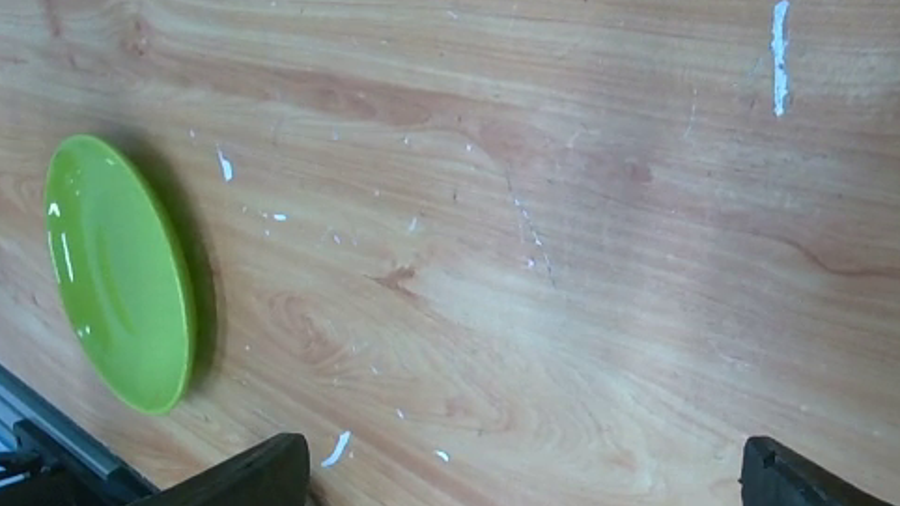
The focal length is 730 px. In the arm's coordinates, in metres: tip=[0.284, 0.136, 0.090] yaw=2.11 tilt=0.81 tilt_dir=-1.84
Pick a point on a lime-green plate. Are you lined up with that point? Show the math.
Lime-green plate: pixel (112, 241)
Going straight down, the gripper lands at: (692, 358)
Gap right in the picture ~ -0.347 m
Gap up in the picture ~ 0.002 m
Picture right, in the arm's axes = (cos(yaw), sin(yaw)) = (cos(2.11), sin(2.11)) = (-0.513, 0.858)
Picture up, in the arm's axes = (-sin(yaw), cos(yaw)) = (-0.858, -0.513)
Move = gap right * picture right + gap up * picture up = -0.347 * (-0.513, 0.858) + 0.002 * (-0.858, -0.513) = (0.176, -0.299) m
Target = tip + move = (0.284, 0.136) + (0.176, -0.299) = (0.460, -0.163) m
Distance to move = sqrt(0.176**2 + (-0.299)**2) = 0.347 m
Lined up (within 0.02 m)? 0.347 >= 0.02, so no
